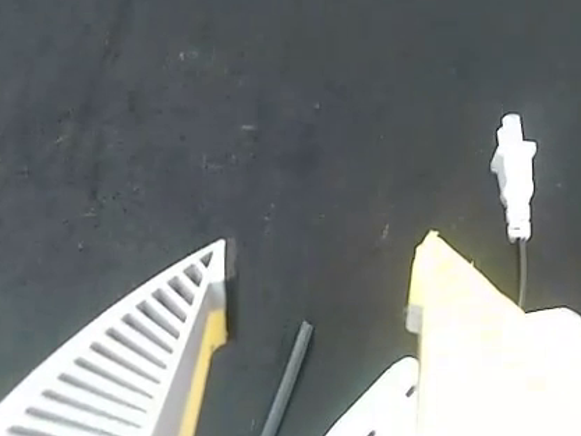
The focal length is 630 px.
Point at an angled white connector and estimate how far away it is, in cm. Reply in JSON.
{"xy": [513, 158], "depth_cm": 28.4}
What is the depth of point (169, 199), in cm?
24.9
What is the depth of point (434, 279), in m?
0.101
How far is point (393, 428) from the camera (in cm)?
21.7
